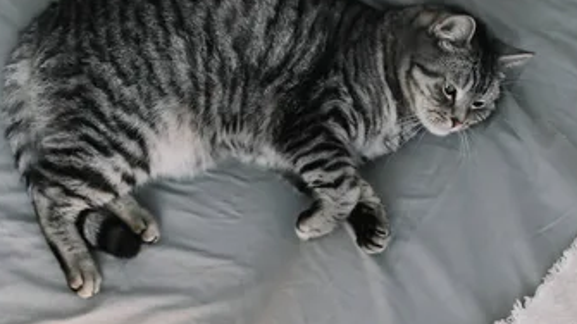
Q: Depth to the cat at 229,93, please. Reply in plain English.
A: Depth: 1.52 m.
